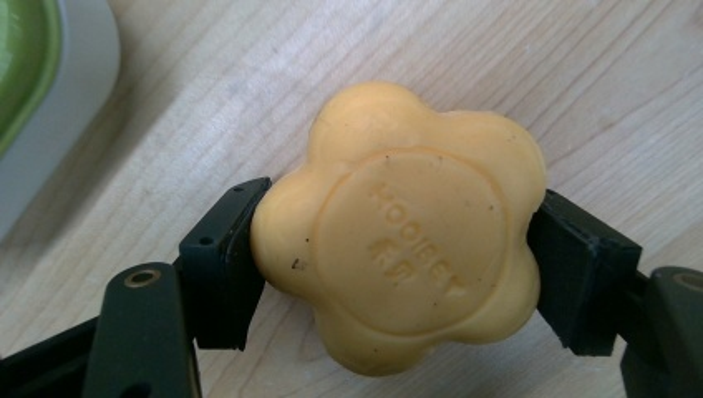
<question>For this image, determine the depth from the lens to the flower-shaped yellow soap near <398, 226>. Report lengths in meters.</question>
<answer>Around 0.067 meters.</answer>
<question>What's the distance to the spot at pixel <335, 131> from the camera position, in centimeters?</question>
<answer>7.0 centimeters from the camera.</answer>
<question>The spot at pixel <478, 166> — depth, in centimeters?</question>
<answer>Somewhere near 6.8 centimeters.</answer>
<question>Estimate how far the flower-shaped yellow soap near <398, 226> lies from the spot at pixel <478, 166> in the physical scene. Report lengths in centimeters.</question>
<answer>It comes to 1.9 centimeters.</answer>
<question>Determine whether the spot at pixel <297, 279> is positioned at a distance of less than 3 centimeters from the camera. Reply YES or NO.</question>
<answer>NO</answer>
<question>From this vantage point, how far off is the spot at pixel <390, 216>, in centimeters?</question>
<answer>It's about 6.7 centimeters away.</answer>
